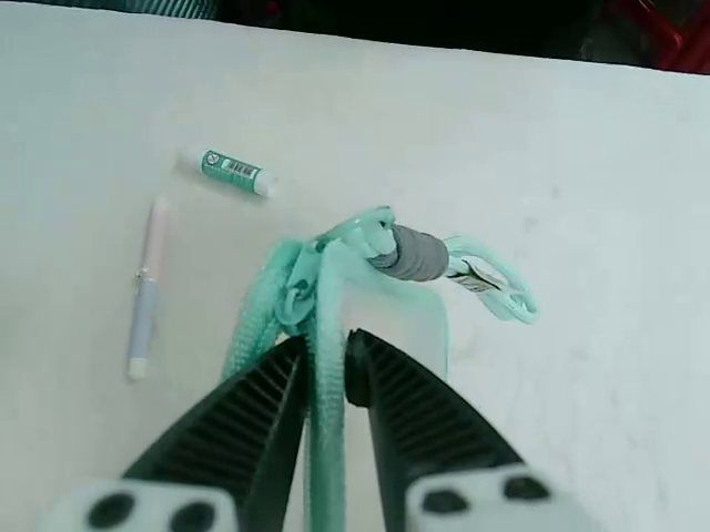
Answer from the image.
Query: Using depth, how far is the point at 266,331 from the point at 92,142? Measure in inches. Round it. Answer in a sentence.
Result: From the point at 266,331 to the point at 92,142 it is 15 in.
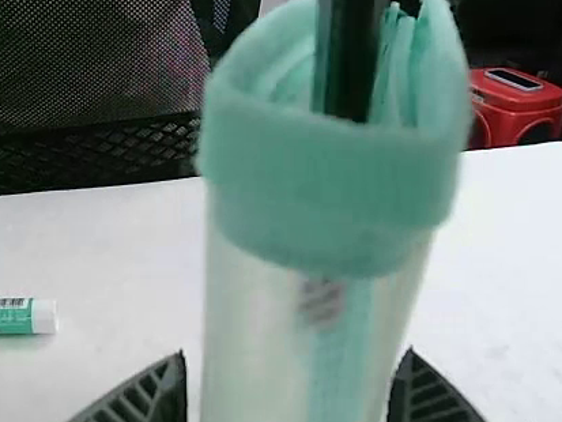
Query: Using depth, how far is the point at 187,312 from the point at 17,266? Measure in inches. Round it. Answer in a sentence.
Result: From the point at 187,312 to the point at 17,266 it is 5 in.
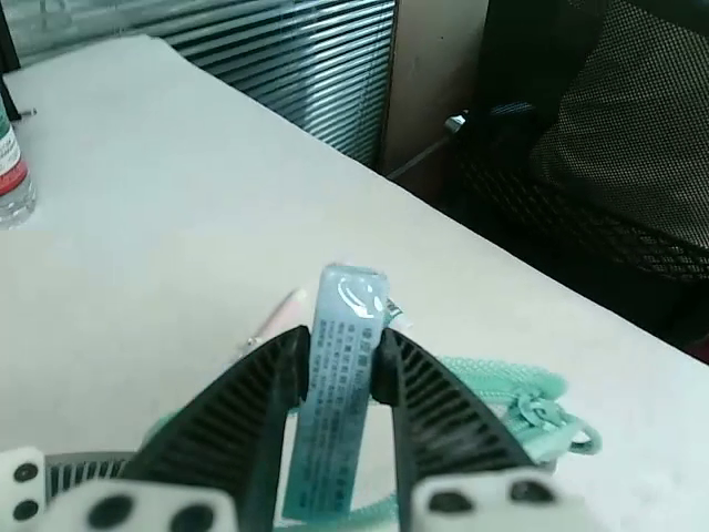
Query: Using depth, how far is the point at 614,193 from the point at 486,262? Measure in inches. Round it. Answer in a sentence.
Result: From the point at 614,193 to the point at 486,262 it is 16 in.
